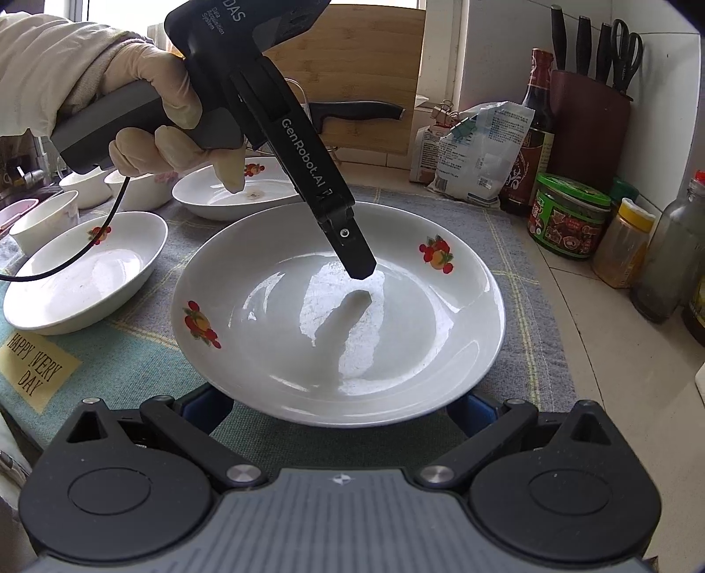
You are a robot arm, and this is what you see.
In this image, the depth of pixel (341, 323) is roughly 172 mm.
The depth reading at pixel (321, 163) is 131 mm.
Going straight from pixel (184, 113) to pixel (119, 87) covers 54 mm.
